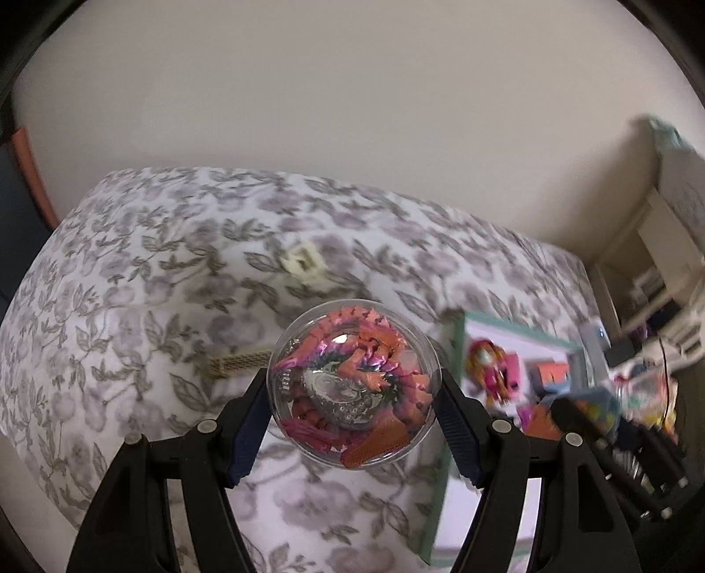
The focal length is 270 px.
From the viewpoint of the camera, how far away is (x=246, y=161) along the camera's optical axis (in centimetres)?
47.1

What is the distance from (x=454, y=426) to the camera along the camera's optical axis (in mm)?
83

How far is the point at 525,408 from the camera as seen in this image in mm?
264

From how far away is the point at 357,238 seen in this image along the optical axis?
15.27 inches

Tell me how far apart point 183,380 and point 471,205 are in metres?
0.549

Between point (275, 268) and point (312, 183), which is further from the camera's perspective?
point (312, 183)

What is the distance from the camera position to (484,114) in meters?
0.330

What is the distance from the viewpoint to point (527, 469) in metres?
0.051

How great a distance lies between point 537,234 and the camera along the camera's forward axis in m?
0.479

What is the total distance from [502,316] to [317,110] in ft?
1.478

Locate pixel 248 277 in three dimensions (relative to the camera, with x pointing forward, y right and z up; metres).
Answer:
(0.333, -0.134, 0.033)

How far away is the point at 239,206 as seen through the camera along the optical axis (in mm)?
405

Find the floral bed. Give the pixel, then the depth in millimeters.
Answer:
[132,273], 312 millimeters

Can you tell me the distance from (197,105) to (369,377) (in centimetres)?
60.0

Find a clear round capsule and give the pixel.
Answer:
[354,388]

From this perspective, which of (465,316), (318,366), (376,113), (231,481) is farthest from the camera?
(376,113)

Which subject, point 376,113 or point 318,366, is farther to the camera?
point 376,113

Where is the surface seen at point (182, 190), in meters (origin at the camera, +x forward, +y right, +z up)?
(0.422, -0.331, 0.221)

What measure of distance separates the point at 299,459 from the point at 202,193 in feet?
1.505
